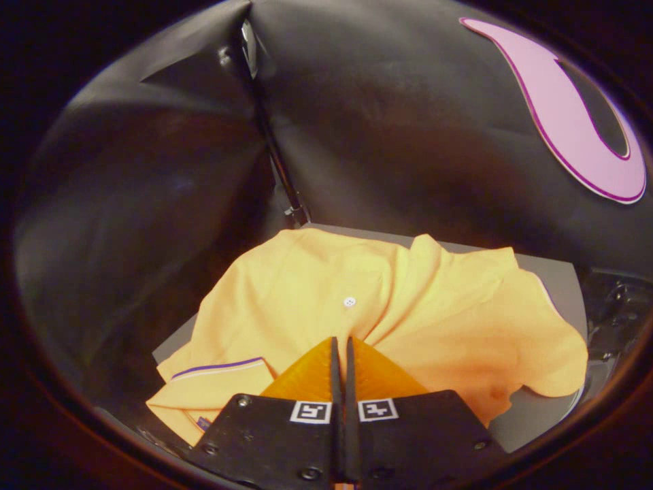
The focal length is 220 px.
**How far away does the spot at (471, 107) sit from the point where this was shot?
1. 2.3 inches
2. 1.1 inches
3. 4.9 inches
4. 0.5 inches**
3. 4.9 inches

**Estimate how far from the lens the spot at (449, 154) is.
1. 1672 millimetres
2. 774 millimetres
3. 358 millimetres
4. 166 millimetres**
4. 166 millimetres

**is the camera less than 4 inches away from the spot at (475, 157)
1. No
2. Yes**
1. No

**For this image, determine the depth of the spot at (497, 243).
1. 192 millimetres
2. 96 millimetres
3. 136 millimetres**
1. 192 millimetres

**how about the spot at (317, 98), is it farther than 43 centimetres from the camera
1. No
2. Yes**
1. No

